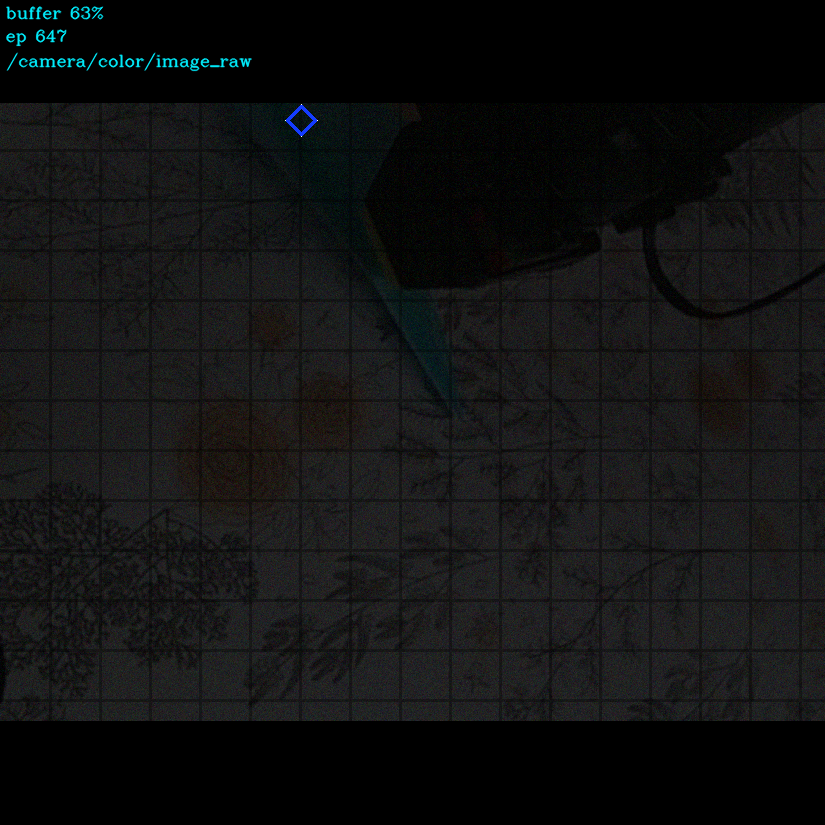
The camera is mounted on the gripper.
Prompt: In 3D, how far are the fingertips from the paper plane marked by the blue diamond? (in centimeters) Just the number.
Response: 29.5

